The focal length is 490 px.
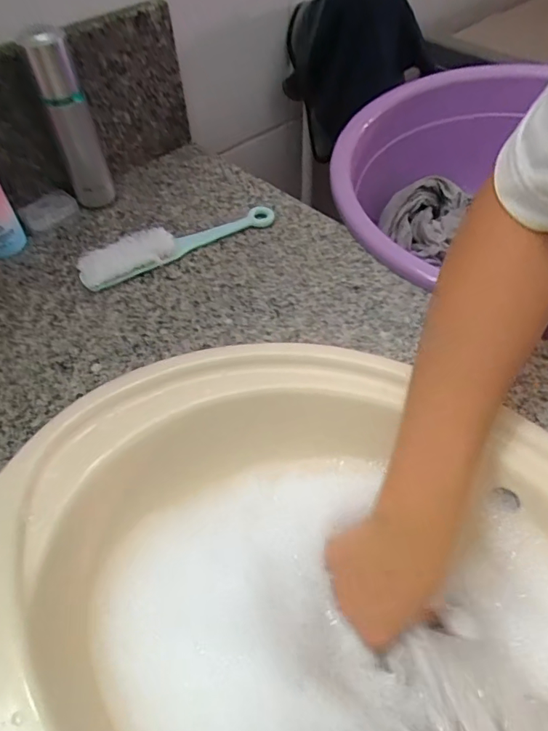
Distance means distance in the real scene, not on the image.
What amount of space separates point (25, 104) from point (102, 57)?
0.327 ft

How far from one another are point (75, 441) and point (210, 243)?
0.821ft

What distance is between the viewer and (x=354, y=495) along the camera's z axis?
0.396 m

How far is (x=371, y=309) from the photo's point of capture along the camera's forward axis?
450 millimetres

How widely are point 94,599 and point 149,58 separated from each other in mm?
538

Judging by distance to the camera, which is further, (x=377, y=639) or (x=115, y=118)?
(x=115, y=118)

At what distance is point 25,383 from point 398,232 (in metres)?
0.474

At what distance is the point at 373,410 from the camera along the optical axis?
15.03 inches

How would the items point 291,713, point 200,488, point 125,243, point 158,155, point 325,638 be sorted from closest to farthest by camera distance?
point 291,713, point 325,638, point 200,488, point 125,243, point 158,155

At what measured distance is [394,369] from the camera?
0.390 meters

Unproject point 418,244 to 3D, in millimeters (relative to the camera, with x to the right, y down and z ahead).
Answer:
(181, -152, 613)

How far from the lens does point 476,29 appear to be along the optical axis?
802 mm

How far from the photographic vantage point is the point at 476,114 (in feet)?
2.213

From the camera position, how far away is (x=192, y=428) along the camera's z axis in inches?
15.05

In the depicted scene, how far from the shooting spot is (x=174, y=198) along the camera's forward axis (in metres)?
0.563

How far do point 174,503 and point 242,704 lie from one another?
13.6cm

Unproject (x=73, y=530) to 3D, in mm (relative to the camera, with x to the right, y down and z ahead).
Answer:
(-137, 112, 333)

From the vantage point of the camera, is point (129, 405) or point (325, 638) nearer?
point (325, 638)

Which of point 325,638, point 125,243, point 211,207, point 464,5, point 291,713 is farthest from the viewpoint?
point 464,5

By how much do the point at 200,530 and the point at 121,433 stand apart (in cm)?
9.4

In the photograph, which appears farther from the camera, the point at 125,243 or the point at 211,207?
the point at 211,207

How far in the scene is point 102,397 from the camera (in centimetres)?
38.2

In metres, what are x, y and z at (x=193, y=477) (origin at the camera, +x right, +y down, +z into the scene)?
(-0.062, 0.086, 0.375)
